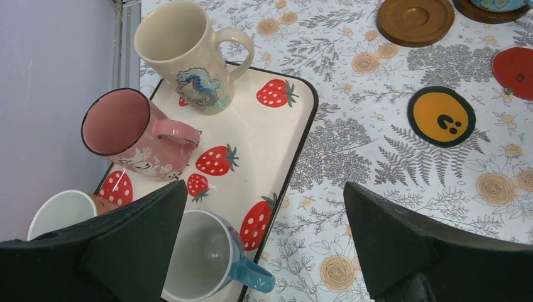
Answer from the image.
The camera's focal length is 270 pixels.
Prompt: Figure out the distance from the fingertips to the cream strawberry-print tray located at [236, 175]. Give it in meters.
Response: 0.238 meters.

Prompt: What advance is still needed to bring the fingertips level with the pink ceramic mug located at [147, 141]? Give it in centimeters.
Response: 12.2 centimeters.

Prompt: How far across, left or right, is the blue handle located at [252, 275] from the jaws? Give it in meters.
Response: 0.012 meters left.

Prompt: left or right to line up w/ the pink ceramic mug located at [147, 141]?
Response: Left.

